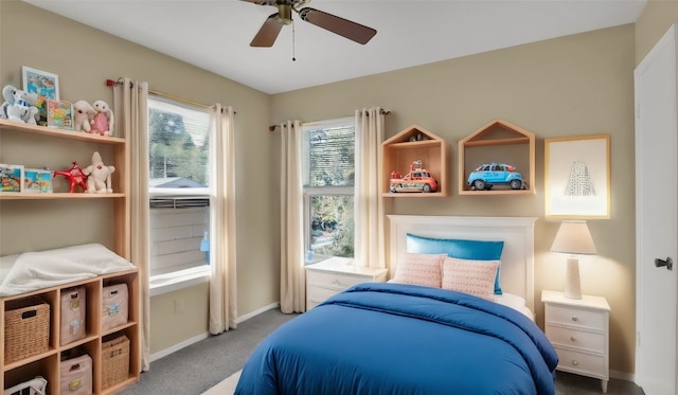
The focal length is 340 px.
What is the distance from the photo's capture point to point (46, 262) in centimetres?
207

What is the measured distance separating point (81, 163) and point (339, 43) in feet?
7.24

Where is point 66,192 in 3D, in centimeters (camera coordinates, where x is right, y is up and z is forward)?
(-193, 4, 239)

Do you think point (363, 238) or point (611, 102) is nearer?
point (611, 102)

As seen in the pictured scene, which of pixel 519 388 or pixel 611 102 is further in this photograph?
pixel 611 102

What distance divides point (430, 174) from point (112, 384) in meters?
3.10

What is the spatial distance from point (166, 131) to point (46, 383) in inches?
80.8

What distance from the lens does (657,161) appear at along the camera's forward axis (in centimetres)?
210

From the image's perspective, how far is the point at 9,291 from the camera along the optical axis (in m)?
1.88

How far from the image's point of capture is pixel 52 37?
2338 mm

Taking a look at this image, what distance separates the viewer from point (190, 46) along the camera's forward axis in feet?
9.43

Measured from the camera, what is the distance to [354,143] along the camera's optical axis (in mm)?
3801

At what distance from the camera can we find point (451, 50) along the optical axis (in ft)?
9.91

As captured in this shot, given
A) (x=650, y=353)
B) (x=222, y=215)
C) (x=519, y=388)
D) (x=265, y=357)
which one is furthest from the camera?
(x=222, y=215)

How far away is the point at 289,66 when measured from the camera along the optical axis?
11.0ft

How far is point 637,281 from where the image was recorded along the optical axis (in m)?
2.46

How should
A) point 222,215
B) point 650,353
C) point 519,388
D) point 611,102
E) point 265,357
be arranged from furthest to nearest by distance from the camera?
1. point 222,215
2. point 611,102
3. point 650,353
4. point 265,357
5. point 519,388

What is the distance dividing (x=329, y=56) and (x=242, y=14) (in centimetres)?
97

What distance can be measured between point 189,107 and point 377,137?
6.14 feet

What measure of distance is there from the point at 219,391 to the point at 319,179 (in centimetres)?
236

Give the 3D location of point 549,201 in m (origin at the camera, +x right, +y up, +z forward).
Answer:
(1.74, -0.03, 2.79)

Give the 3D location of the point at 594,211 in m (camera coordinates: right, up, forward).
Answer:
(2.00, -0.11, 2.64)

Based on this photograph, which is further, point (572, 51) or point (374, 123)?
point (374, 123)
